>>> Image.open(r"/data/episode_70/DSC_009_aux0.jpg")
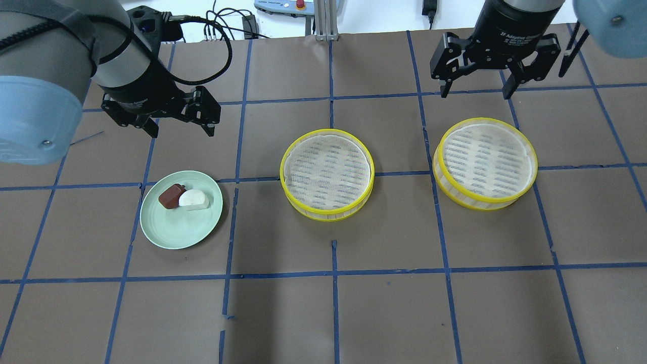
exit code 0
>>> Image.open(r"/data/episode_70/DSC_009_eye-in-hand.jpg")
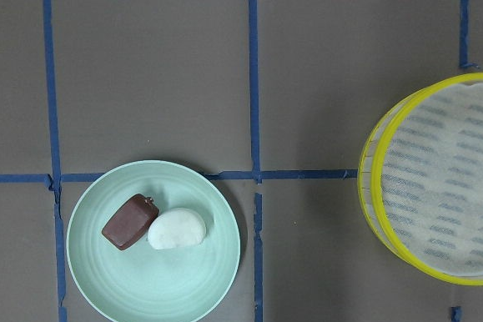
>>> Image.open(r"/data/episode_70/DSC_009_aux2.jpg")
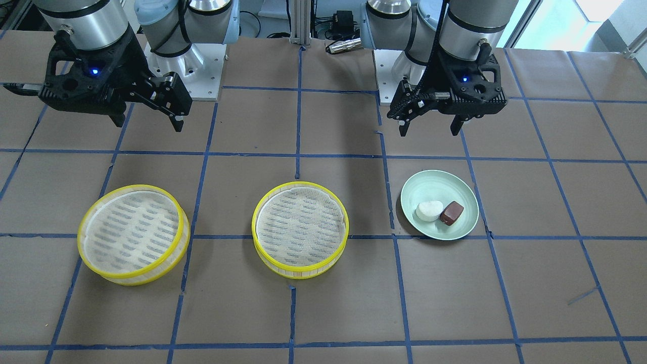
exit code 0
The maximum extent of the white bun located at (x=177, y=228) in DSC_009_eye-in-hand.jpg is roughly 63 mm.
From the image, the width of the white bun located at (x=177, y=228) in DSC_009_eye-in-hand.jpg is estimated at 44 mm.
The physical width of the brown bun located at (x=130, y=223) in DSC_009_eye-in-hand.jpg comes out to 40 mm.
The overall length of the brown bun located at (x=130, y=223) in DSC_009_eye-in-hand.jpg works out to 64 mm.
